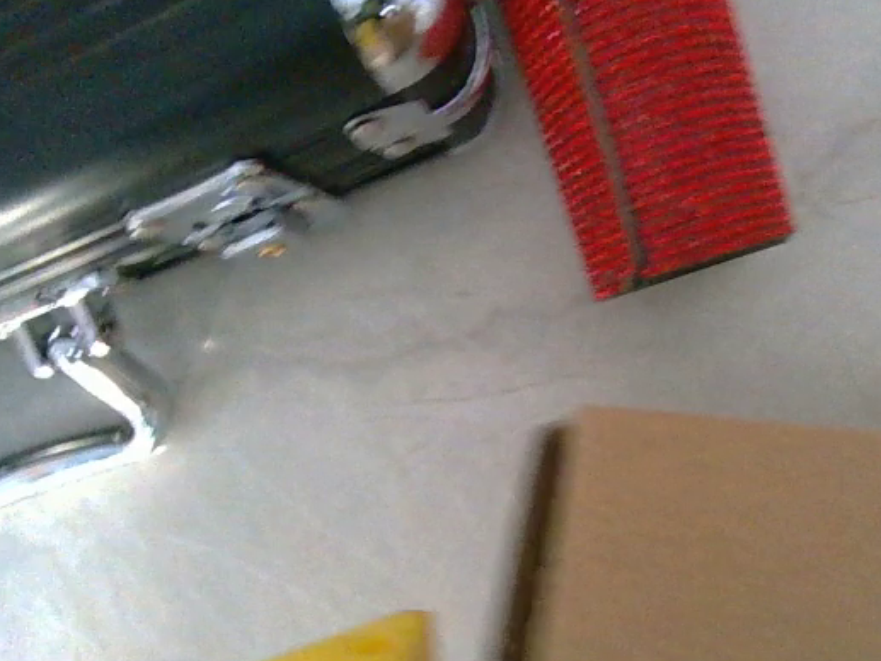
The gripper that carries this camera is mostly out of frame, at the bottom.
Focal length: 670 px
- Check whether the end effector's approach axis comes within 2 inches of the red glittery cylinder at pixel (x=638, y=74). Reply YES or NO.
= NO
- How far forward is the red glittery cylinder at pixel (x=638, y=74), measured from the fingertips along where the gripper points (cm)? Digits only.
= 5.2
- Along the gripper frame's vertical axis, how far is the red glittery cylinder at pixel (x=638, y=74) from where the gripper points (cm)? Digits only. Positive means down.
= -7.2
